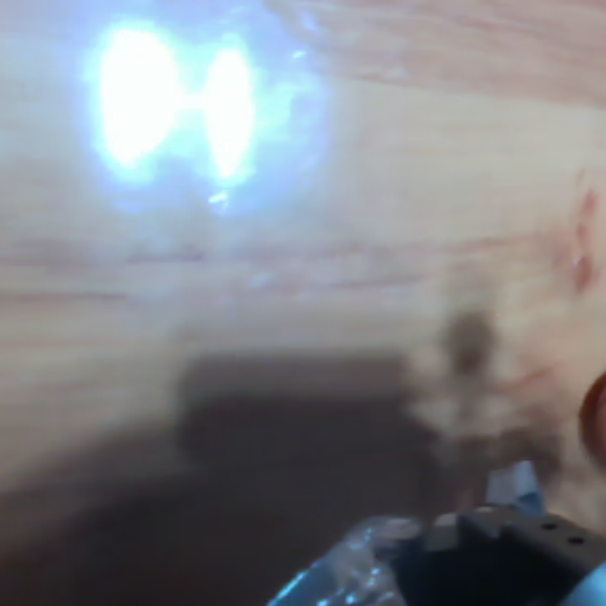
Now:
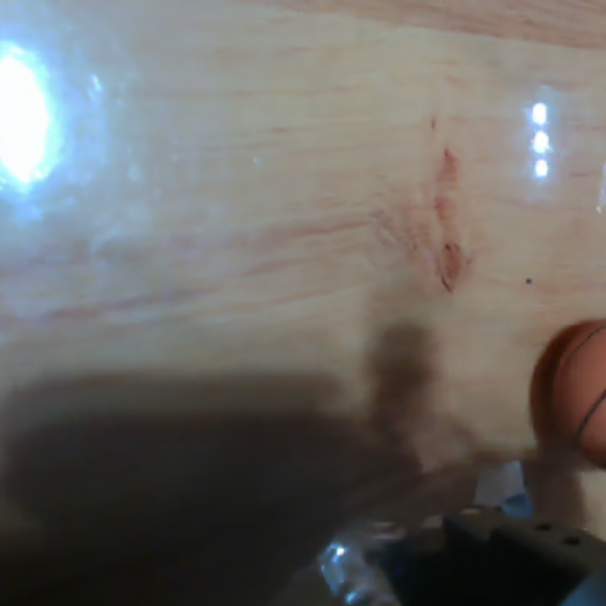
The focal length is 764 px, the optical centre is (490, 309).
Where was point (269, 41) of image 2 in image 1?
[478, 116]
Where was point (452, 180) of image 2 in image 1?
[591, 213]
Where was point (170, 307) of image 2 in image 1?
[400, 286]
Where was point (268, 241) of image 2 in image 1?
[463, 248]
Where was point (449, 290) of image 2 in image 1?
[580, 291]
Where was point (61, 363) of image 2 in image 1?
[336, 315]
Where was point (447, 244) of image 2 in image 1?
[583, 259]
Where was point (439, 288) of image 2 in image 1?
[573, 289]
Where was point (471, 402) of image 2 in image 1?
[589, 372]
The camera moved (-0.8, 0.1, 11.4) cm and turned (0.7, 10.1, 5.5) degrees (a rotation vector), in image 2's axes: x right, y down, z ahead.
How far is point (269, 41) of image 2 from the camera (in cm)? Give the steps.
Same point in image 1: (478, 116)
Lens distortion: small
Without the rotation = (478, 116) rotated by (-0.7, -10.1, -5.5) degrees = (323, 131)
Shift in y = 131 - 41 = 90 px
Pixels from centre = 131 - 309 = -178 px
Depth = (focal length · move down - pixels from centre · move ahead) / shift = (764 · 0.1 - (-178) · 11.4) / 90 = (76.4 - (-2029.2)) / 90 = 2105.6 / 90 = 23.4 cm
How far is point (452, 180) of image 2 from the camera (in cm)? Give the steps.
Same point in image 1: (591, 213)
Lens distortion: small
Without the rotation = (591, 213) rotated by (-0.7, -10.1, -5.5) degrees = (447, 220)
Shift in y = 220 - 180 = 40 px
Pixels from centre = 220 - 309 = -89 px
Depth = (focal length · move down - pixels from centre · move ahead) / shift = (764 · 0.1 - (-89) · 11.4) / 40 = (76.4 - (-1014.6)) / 40 = 1091 / 40 = 27.3 cm
